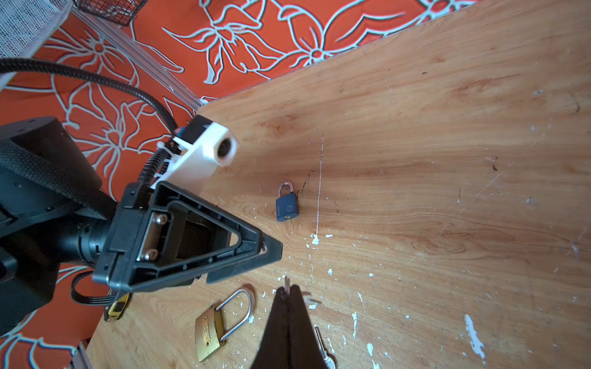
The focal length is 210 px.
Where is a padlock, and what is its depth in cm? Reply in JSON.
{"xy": [212, 335], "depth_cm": 30.6}
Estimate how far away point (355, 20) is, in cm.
39.9
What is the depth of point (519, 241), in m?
0.186
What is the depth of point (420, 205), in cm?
24.1
